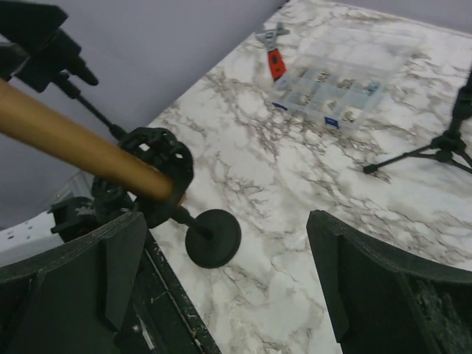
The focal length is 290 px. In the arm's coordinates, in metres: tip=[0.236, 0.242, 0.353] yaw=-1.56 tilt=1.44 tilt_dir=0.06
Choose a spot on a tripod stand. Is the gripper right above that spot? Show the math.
Tripod stand: at (450, 144)
Going straight down, the gripper lands at: (317, 308)
Error right in the image ≈ 0.219 m
Error up in the image ≈ 0.184 m
Image right, in the arm's axes = (cos(yaw), sin(yaw)) = (cos(-1.56), sin(-1.56)) = (0.011, -1.000)
Image up, in the arm's axes = (-sin(yaw), cos(yaw)) = (1.000, 0.011)
Move = error right × image right + error up × image up = 0.219 × (0.011, -1.000) + 0.184 × (1.000, 0.011) = (0.186, -0.217) m
New position = tip + move = (0.236, 0.242) + (0.186, -0.217) = (0.422, 0.025) m
Distance to move = √(0.186² + (-0.217)²) = 0.286 m
Lined up (within 0.02 m)? 0.286 ≥ 0.02, so no
